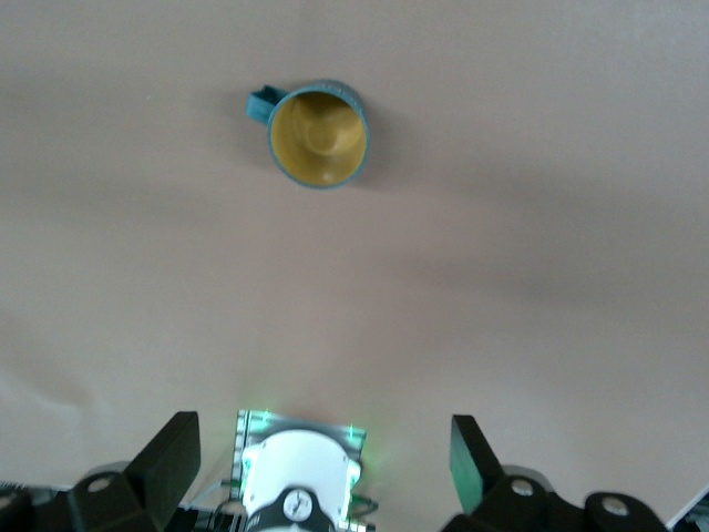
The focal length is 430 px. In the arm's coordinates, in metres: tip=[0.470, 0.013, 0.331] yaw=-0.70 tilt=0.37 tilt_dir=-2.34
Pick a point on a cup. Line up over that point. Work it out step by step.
Cup: pixel (316, 122)
Spot straight below the gripper: (352, 176)
Gap right in the image ≈ -0.036 m
Gap up in the image ≈ 0.056 m
Image right, in the arm's axes = (cos(yaw), sin(yaw)) = (cos(-0.70), sin(-0.70)) = (0.765, -0.644)
Image up, in the arm's axes = (-sin(yaw), cos(yaw)) = (0.644, 0.765)
Move = gap right × image right + gap up × image up = -0.036 × (0.765, -0.644) + 0.056 × (0.644, 0.765) = (0.009, 0.066) m
Goal = tip + move = (0.470, 0.013) + (0.009, 0.066) = (0.479, 0.079) m
Distance to move = √(0.009² + 0.066²) = 0.067 m
Already lined up (within 0.02 m)? 0.067 ≥ 0.02, so no
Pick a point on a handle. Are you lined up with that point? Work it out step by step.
Handle: pixel (261, 102)
Spot straight below the gripper: (352, 176)
Gap right in the image ≈ -0.071 m
Gap up in the image ≈ 0.086 m
Image right, in the arm's axes = (cos(yaw), sin(yaw)) = (cos(-0.70), sin(-0.70)) = (0.765, -0.644)
Image up, in the arm's axes = (-sin(yaw), cos(yaw)) = (0.644, 0.765)
Move = gap right × image right + gap up × image up = -0.071 × (0.765, -0.644) + 0.086 × (0.644, 0.765) = (0.001, 0.112) m
Goal = tip + move = (0.470, 0.013) + (0.001, 0.112) = (0.471, 0.125) m
Distance to move = √(0.001² + 0.112²) = 0.112 m
Lined up (within 0.02 m)? 0.112 ≥ 0.02, so no
